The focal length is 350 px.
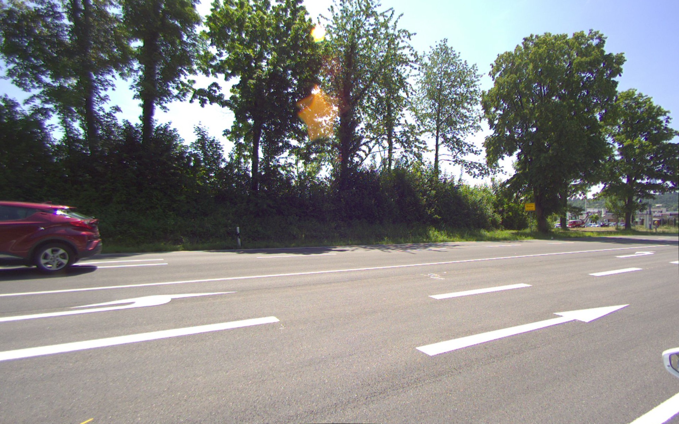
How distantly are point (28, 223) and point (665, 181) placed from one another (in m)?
63.8

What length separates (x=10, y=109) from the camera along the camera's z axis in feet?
50.8

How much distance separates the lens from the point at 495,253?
522 inches

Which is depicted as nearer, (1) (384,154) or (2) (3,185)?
(2) (3,185)

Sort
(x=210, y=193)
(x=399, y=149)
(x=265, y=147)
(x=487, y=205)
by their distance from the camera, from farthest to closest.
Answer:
(x=487, y=205) > (x=399, y=149) > (x=265, y=147) > (x=210, y=193)

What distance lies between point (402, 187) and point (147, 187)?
682 inches

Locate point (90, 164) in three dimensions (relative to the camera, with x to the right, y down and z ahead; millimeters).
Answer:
(-11843, -2266, 16365)

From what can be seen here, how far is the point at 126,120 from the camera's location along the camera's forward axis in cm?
1731

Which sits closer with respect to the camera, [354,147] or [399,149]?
[399,149]

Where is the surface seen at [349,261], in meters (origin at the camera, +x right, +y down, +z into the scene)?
(0.24, 1.33, 10.28)

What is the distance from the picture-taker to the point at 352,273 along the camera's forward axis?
27.2ft

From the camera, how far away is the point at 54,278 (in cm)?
689

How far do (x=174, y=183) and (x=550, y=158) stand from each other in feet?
93.8

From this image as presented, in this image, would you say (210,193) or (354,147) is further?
(354,147)

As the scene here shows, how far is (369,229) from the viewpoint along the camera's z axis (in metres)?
23.0

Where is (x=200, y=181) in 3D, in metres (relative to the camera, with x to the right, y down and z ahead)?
(-7.72, -1.76, 18.98)

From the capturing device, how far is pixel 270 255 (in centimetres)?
1158

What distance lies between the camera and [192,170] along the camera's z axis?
1943 cm

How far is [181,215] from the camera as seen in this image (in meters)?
17.7

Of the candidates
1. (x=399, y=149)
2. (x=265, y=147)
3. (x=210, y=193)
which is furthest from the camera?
(x=399, y=149)

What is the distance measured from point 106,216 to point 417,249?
1047cm

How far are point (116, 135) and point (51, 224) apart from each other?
1177 cm

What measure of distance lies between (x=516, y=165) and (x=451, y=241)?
21.3 m
